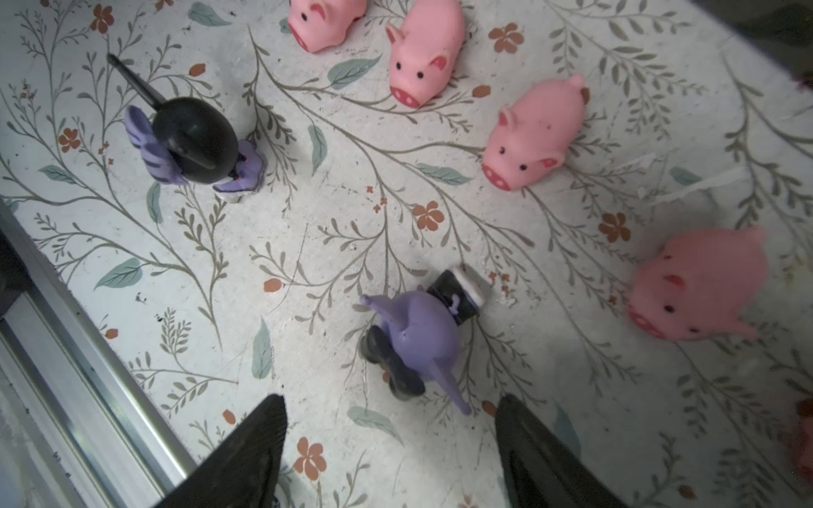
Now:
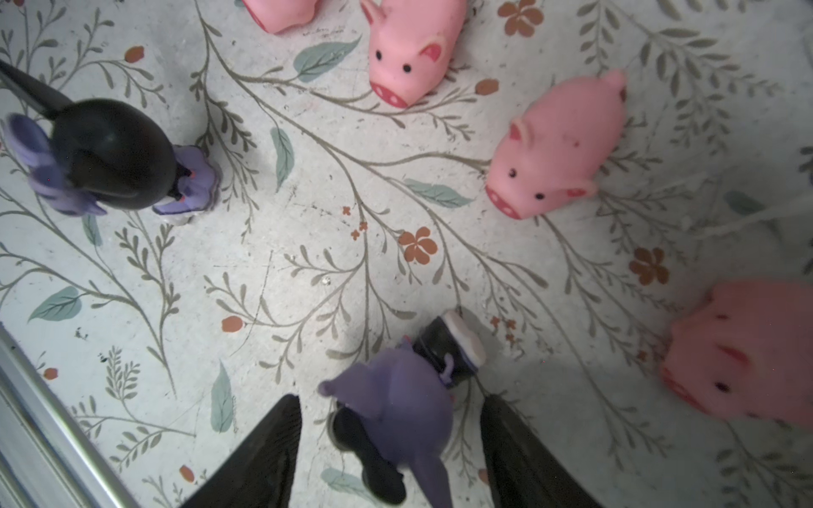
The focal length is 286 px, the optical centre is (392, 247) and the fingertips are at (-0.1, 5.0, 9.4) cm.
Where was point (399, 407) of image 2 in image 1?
[418, 324]
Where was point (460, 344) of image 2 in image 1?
[464, 288]
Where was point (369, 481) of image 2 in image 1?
[396, 381]
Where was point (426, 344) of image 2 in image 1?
[437, 289]
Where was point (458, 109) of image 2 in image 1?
[459, 109]
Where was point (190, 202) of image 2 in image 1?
[242, 183]
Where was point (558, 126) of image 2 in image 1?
[535, 114]
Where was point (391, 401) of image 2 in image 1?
[411, 320]
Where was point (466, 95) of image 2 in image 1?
[465, 97]
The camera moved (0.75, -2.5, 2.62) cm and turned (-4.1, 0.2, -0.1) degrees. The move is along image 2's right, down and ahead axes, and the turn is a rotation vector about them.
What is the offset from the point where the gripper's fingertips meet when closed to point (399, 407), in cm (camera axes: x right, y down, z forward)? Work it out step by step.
Same point in image 1: (418, 324)
Lens distortion: small
Corrected for the turn = (418, 324) rotated by (4.1, -0.2, 0.1) degrees = (416, 302)
Disparity in y = 302 - 407 = -105 px
Pixels from centre = 302 - 247 = 55 px
Depth = (focal length × move down - pixels from centre × move ahead) / disparity = (286 × (-2.5) - 55 × 2.62) / (-105) = (-715 - 144.1) / (-105) = -859.1 / (-105) = 8.2 cm
Right of the camera ≈ 0.2 cm
Down from the camera ≈ 4.3 cm
From the fingertips = (right, down, depth) - fingertips = (0.2, 4.3, 8.2) - (-0.1, 5.0, 9.4) = (0.3, -0.7, -1.2) cm
If I closed now, would that point be between the fingertips? maybe
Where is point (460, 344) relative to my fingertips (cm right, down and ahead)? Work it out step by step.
Same point in image 1: (464, 288)
Lens distortion: small
Corrected for the turn = (464, 288) rotated by (4.1, -0.2, 0.1) degrees = (462, 267)
Disparity in y = 267 - 344 = -77 px
Pixels from centre = 267 - 247 = 20 px
Depth = (focal length × move down - pixels from centre × move ahead) / disparity = (286 × (-2.5) - 20 × 2.62) / (-77) = (-715 - 52.4) / (-77) = -767.4 / (-77) = 10.0 cm
Right of the camera ≈ 2.4 cm
Down from the camera ≈ 3.2 cm
From the fingertips = (right, down, depth) - fingertips = (2.4, 3.2, 10.0) - (-0.1, 5.0, 9.4) = (2.5, -1.8, 0.6) cm
If I closed now, would that point be between the fingertips? maybe
